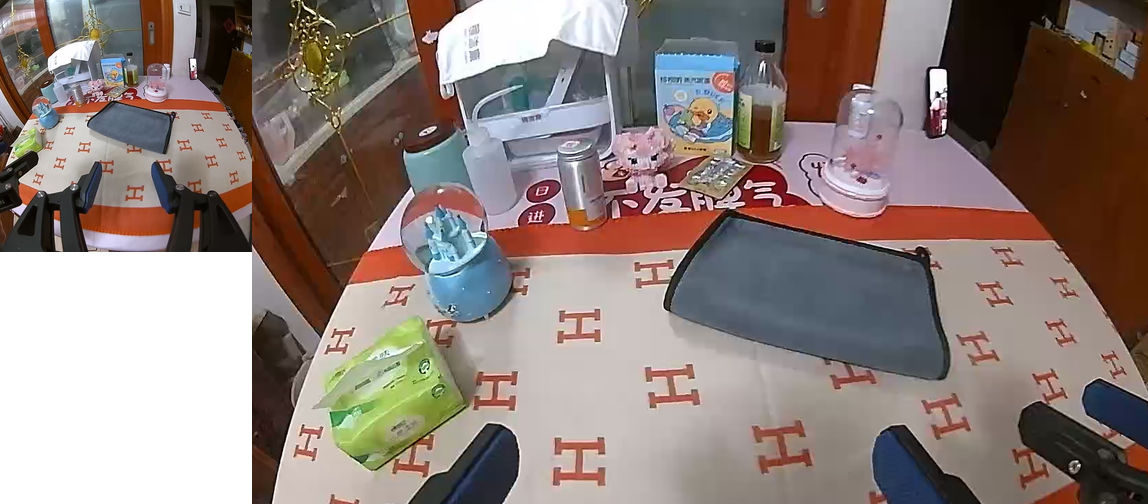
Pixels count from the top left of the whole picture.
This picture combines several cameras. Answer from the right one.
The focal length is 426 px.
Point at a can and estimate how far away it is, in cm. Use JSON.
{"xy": [582, 183], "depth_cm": 49.0}
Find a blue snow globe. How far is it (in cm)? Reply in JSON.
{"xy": [456, 256], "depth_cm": 39.4}
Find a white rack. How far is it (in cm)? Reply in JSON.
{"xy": [536, 84], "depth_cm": 55.9}
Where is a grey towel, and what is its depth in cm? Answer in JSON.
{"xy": [811, 297], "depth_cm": 44.4}
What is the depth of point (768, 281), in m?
0.46
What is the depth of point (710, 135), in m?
0.64
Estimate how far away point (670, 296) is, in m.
0.42
